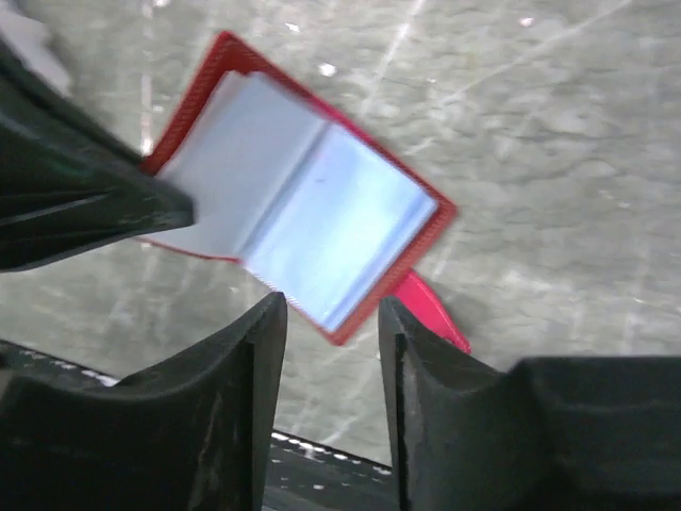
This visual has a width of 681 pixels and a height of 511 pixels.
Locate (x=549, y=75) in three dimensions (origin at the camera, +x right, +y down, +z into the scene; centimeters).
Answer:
(9.3, -8.2, 19.1)

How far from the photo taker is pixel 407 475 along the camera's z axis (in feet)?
0.270

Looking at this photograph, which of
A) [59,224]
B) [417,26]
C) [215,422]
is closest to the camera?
[215,422]

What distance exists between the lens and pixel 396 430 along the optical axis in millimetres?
96

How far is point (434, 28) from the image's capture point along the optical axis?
20.2 centimetres

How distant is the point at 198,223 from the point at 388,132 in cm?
10.7

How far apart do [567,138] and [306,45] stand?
140 mm

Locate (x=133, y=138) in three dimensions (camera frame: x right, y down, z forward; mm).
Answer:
(-137, -73, 266)

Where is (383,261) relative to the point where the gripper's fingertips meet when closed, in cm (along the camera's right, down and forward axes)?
(2.2, -1.2, 7.4)

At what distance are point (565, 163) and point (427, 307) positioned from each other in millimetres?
98

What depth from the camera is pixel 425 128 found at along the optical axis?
0.212 metres

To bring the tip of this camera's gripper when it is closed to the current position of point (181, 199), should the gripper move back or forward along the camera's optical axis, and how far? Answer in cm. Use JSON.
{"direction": "forward", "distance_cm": 3.7}

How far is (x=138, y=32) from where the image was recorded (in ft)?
0.821

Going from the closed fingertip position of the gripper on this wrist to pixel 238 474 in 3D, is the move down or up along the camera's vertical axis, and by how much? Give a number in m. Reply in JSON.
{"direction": "down", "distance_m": 0.029}

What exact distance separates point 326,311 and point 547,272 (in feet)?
0.389

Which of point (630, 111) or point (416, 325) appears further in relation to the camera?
point (630, 111)

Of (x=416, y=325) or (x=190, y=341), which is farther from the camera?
(x=190, y=341)

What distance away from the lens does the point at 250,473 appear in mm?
94

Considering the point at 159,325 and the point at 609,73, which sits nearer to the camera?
the point at 609,73

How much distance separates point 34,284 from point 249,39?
0.250 m

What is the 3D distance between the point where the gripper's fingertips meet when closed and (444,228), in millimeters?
91

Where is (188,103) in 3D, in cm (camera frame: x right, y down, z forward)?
(-6.5, -6.0, 16.9)

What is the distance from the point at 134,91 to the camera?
259 millimetres

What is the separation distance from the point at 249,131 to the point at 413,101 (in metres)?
0.084

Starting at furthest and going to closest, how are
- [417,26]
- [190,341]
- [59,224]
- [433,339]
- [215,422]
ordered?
[190,341] > [417,26] > [59,224] > [433,339] > [215,422]

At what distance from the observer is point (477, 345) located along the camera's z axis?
224mm

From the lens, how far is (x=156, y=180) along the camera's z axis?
0.179m
